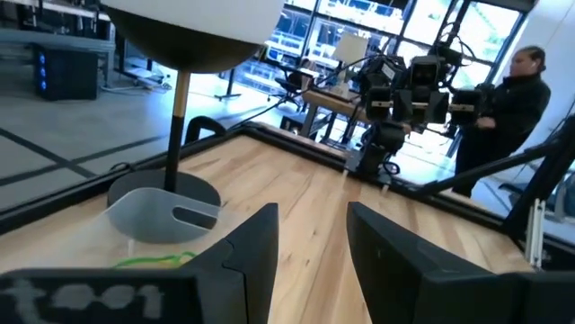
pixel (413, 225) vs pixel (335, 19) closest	pixel (413, 225)
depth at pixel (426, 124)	0.52 metres
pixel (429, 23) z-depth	3.35 metres
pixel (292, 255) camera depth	0.41 metres
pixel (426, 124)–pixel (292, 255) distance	0.33 metres
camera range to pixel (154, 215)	0.33 metres
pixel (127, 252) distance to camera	0.33 metres
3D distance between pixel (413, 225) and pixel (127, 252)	0.52 metres
